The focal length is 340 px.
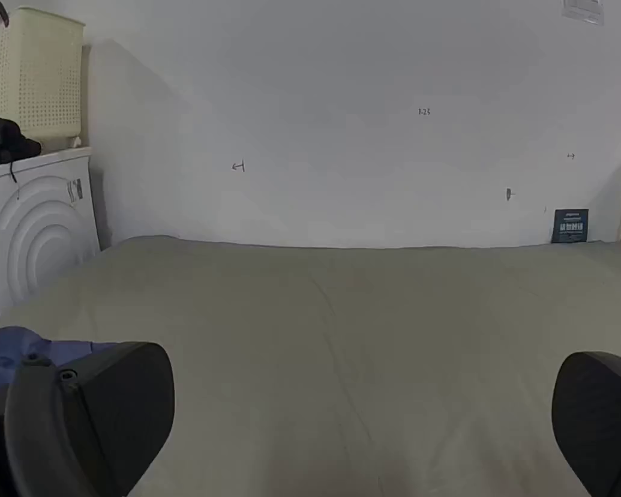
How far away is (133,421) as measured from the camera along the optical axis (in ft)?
0.239

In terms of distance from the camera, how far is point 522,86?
3.063 ft

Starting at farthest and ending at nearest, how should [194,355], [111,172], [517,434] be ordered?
[111,172] → [194,355] → [517,434]

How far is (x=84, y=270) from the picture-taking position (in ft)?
2.974

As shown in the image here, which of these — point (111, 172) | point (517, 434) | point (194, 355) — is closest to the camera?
point (517, 434)

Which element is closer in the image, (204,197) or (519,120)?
(519,120)

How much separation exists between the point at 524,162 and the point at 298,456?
1156mm

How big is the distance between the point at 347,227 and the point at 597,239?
1.064 meters

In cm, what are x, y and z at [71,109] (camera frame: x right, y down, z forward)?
(-94.6, -47.6, 104.4)

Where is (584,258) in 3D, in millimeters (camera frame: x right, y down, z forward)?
(897, 70, 884)

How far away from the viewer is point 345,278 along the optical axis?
92.1 cm

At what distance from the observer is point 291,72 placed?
1032mm

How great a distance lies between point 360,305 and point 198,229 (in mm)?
760

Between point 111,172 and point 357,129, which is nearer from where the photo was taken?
point 357,129

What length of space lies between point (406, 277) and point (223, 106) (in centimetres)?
83.0

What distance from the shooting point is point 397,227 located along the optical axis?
45.90 inches

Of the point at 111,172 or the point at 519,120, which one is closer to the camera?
the point at 519,120

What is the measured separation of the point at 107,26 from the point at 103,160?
554 mm

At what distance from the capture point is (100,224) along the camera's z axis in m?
1.333

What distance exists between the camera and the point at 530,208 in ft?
3.548

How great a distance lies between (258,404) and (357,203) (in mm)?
810

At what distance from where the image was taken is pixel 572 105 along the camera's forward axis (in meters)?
0.919

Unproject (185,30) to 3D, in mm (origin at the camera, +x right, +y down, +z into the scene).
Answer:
(-491, -758, 1020)
